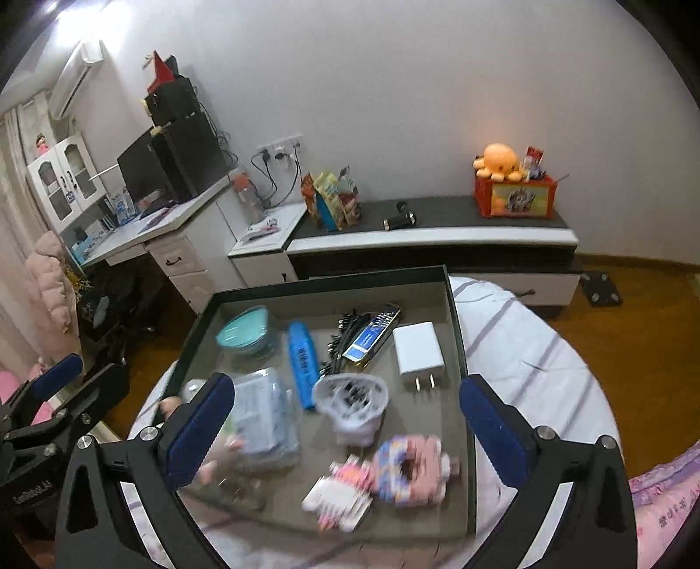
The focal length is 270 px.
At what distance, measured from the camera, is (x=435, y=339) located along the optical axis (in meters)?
0.230

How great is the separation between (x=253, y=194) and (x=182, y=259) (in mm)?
477

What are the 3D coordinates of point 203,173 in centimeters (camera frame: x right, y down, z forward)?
(-63.8, -57.2, 100.4)

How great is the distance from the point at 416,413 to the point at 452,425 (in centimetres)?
3.3

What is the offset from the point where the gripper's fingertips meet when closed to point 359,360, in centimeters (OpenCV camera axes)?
(1.2, 1.9, 11.5)

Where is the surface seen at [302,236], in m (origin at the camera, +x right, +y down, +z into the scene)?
(-0.179, -0.269, 1.116)

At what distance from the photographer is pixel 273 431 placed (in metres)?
0.193

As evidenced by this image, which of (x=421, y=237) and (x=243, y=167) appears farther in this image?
(x=243, y=167)

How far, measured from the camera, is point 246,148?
1.125m

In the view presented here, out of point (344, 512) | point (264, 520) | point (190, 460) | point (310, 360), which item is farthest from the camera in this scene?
point (310, 360)

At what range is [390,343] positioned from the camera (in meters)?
0.266

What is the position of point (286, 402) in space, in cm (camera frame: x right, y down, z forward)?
(-5.2, 9.2, 22.6)

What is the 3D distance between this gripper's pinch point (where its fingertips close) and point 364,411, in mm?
73

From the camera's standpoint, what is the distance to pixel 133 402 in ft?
3.941

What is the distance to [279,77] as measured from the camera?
839mm

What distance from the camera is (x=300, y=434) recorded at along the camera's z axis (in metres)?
0.218

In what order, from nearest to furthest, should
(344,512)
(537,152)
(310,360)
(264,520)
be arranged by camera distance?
(344,512) → (264,520) → (310,360) → (537,152)

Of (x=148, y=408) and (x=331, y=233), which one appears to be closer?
(x=148, y=408)

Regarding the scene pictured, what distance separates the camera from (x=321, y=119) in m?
0.971

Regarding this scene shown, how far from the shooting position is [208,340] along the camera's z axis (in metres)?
0.295

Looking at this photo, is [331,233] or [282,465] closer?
[282,465]

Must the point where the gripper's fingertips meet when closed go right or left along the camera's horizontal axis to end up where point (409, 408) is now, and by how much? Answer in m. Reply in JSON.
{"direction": "right", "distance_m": 0.054}

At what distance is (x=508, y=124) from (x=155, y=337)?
239.0cm

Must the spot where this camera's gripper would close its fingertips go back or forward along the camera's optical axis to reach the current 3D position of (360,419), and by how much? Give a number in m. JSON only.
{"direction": "forward", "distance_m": 0.054}

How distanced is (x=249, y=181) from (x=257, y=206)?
13.4 cm

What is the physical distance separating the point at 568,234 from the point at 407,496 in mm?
1074

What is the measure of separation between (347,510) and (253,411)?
11.4cm
